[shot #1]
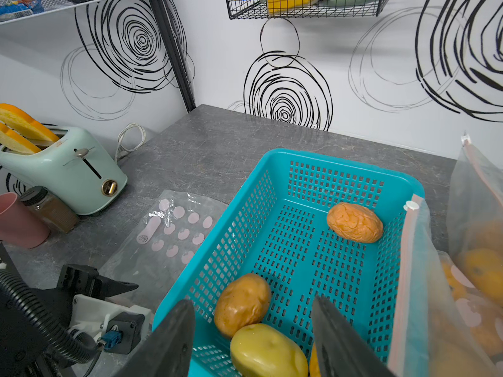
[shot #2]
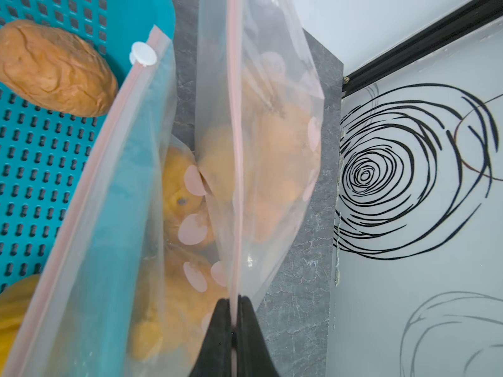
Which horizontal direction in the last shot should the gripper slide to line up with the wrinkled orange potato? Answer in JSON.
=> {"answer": "left"}
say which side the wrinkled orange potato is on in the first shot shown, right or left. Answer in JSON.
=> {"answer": "right"}
